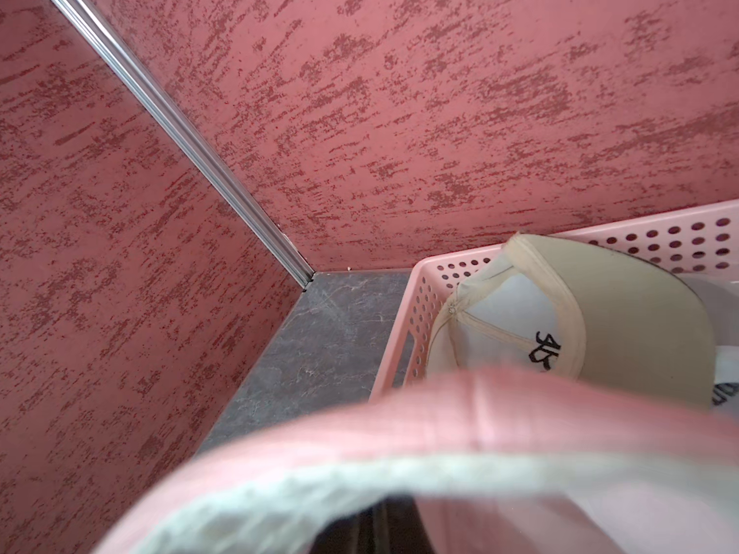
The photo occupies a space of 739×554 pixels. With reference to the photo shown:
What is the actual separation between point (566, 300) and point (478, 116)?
0.199 meters

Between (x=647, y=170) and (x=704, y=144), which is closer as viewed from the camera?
(x=704, y=144)

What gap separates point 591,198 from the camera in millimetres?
361

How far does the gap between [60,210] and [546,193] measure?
67.8cm

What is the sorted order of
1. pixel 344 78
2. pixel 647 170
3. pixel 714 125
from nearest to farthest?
pixel 714 125, pixel 647 170, pixel 344 78

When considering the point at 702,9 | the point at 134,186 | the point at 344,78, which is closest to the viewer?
the point at 702,9

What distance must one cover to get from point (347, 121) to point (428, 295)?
23.9 cm

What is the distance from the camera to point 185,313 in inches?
24.21

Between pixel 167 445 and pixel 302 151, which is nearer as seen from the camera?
pixel 302 151

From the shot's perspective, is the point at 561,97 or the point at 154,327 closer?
the point at 561,97

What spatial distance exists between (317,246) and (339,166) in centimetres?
23.8

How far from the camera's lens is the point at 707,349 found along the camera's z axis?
0.238 meters

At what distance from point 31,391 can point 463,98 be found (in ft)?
2.217

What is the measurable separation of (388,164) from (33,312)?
54.3 cm

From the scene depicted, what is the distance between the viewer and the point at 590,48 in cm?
26.9

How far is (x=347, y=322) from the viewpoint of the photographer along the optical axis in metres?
0.566

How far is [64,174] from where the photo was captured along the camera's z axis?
0.490 metres

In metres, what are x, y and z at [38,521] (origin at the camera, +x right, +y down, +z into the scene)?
(-0.468, 0.323, 0.471)

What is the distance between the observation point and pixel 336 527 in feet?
0.208

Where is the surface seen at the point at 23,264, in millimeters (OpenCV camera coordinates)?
(-488, -17, 459)

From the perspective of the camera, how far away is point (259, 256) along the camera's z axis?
0.727 meters

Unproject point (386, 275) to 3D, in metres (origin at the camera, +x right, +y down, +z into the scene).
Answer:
(0.031, -0.005, 0.597)

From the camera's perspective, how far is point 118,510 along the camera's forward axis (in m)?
0.539
